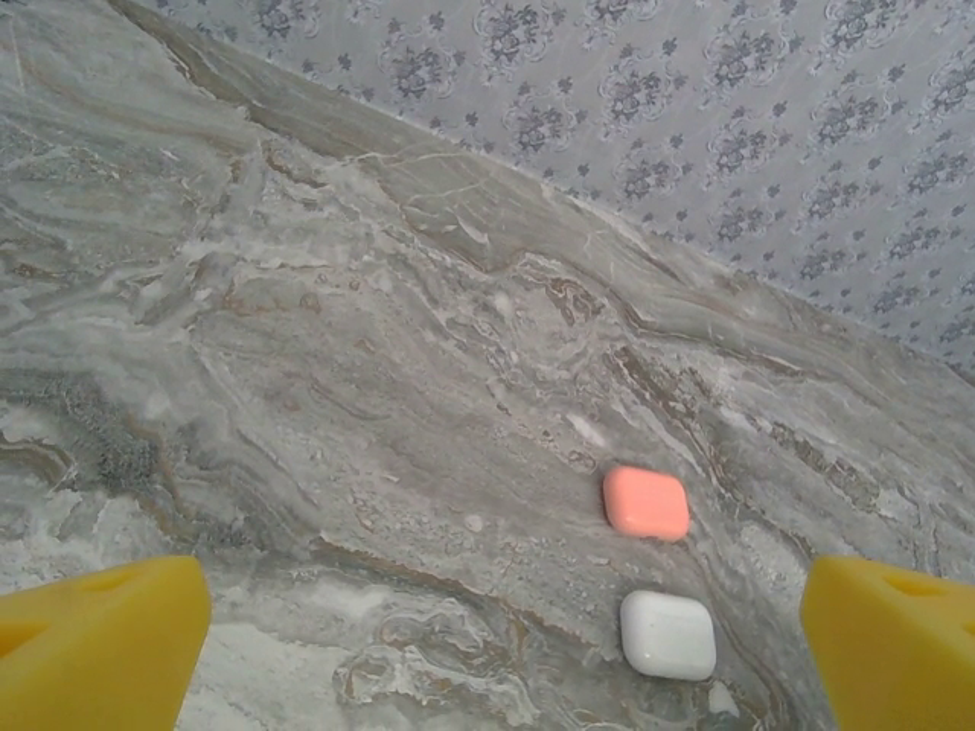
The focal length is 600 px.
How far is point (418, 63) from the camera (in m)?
0.500
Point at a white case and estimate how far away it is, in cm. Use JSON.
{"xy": [668, 634], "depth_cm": 33.0}
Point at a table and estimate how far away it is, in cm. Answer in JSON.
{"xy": [305, 351], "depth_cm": 34.9}
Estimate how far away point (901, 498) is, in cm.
53.2
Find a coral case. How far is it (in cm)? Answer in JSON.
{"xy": [646, 503], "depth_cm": 37.4}
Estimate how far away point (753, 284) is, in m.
0.618
